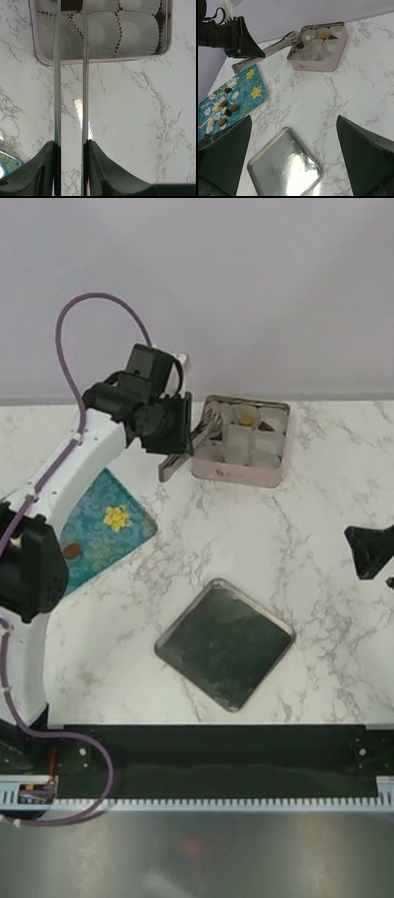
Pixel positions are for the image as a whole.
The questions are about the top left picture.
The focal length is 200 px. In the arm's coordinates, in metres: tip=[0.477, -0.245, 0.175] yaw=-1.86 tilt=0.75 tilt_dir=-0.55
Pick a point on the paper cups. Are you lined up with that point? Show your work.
Paper cups: at (137, 30)
Going straight down, the gripper lands at: (48, 116)
Offset right in the image ~ 0.136 m
Offset up in the image ~ 0.130 m
Image right, in the arm's axes = (cos(yaw), sin(yaw)) = (cos(-1.86), sin(-1.86)) = (-0.285, -0.958)
Image up, in the arm's axes = (-sin(yaw), cos(yaw)) = (0.958, -0.285)
Move = offset right * image right + offset up * image up = 0.136 * (-0.285, -0.958) + 0.130 * (0.958, -0.285) = (0.086, -0.167) m
Goal = tip + move = (0.477, -0.245) + (0.086, -0.167) = (0.563, -0.412) m
Length of the move = sqrt(0.086**2 + (-0.167)**2) = 0.188 m
Lined up (within 0.02 m)? 0.188 >= 0.02, so no
